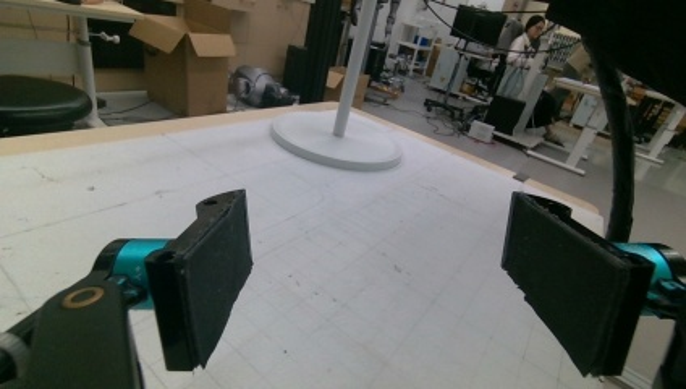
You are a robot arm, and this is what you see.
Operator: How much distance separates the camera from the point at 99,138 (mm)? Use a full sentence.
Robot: From the viewpoint of this photo, the point at 99,138 is 403 mm away.
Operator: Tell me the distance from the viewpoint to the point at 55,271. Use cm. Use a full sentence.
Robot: The z-distance from the camera to the point at 55,271 is 23.0 cm.
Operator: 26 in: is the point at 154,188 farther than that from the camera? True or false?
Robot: False.
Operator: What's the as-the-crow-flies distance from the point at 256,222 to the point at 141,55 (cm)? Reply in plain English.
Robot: Straight-line distance, the point at 256,222 to the point at 141,55: 260.5 cm.
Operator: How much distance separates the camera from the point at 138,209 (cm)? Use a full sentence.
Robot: Looking through the camera, the point at 138,209 is about 30.5 cm away.
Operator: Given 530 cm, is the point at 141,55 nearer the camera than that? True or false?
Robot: True.
